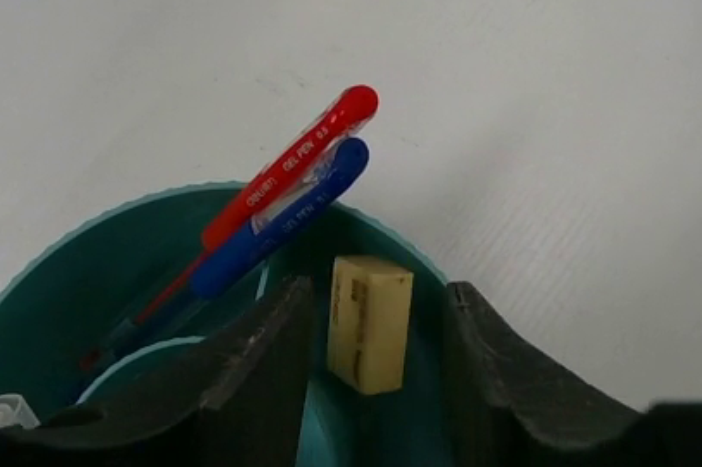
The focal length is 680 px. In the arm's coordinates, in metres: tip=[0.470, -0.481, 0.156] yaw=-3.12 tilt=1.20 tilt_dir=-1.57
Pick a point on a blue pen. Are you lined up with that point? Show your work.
Blue pen: pixel (280, 230)
Where the gripper would land if it went straight down: (376, 292)
Offset right in the image ~ -0.023 m
Offset up in the image ~ 0.015 m
Image right, in the arm's axes = (cos(yaw), sin(yaw)) = (cos(-3.12), sin(-3.12)) = (-1.000, -0.022)
Image up, in the arm's axes = (-sin(yaw), cos(yaw)) = (0.022, -1.000)
Move = offset right * image right + offset up * image up = -0.023 * (-1.000, -0.022) + 0.015 * (0.022, -1.000) = (0.023, -0.014) m
New position = tip + move = (0.470, -0.481) + (0.023, -0.014) = (0.493, -0.495) m
Length of the move = sqrt(0.023**2 + (-0.014)**2) = 0.027 m
Lined up (within 0.02 m)? 0.027 >= 0.02, so no
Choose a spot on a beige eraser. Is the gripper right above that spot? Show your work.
Beige eraser: pixel (369, 324)
Where the gripper would land if it went straight down: (376, 292)
Offset right in the image ~ -0.001 m
Offset up in the image ~ -0.008 m
Image right, in the arm's axes = (cos(yaw), sin(yaw)) = (cos(-3.12), sin(-3.12)) = (-1.000, -0.022)
Image up, in the arm's axes = (-sin(yaw), cos(yaw)) = (0.022, -1.000)
Move = offset right * image right + offset up * image up = -0.001 * (-1.000, -0.022) + (-0.008) * (0.022, -1.000) = (0.001, 0.008) m
New position = tip + move = (0.470, -0.481) + (0.001, 0.008) = (0.471, -0.473) m
Length of the move = sqrt(0.001**2 + 0.008**2) = 0.008 m
Lined up (within 0.02 m)? 0.008 < 0.02, so yes
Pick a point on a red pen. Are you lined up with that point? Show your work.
Red pen: pixel (285, 176)
Where the gripper would land if it went straight down: (376, 292)
Offset right in the image ~ -0.021 m
Offset up in the image ~ 0.026 m
Image right, in the arm's axes = (cos(yaw), sin(yaw)) = (cos(-3.12), sin(-3.12)) = (-1.000, -0.022)
Image up, in the arm's axes = (-sin(yaw), cos(yaw)) = (0.022, -1.000)
Move = offset right * image right + offset up * image up = -0.021 * (-1.000, -0.022) + 0.026 * (0.022, -1.000) = (0.022, -0.026) m
New position = tip + move = (0.470, -0.481) + (0.022, -0.026) = (0.492, -0.507) m
Length of the move = sqrt(0.022**2 + (-0.026)**2) = 0.034 m
Lined up (within 0.02 m)? 0.034 >= 0.02, so no
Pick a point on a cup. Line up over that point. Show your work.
Cup: pixel (62, 281)
Where the gripper would land if it went straight down: (376, 292)
Offset right in the image ~ -0.086 m
Offset up in the image ~ 0.009 m
Image right, in the arm's axes = (cos(yaw), sin(yaw)) = (cos(-3.12), sin(-3.12)) = (-1.000, -0.022)
Image up, in the arm's axes = (-sin(yaw), cos(yaw)) = (0.022, -1.000)
Move = offset right * image right + offset up * image up = -0.086 * (-1.000, -0.022) + 0.009 * (0.022, -1.000) = (0.086, -0.007) m
New position = tip + move = (0.470, -0.481) + (0.086, -0.007) = (0.556, -0.488) m
Length of the move = sqrt(0.086**2 + (-0.007)**2) = 0.086 m
Lined up already (within 0.02 m)? 0.086 >= 0.02, so no
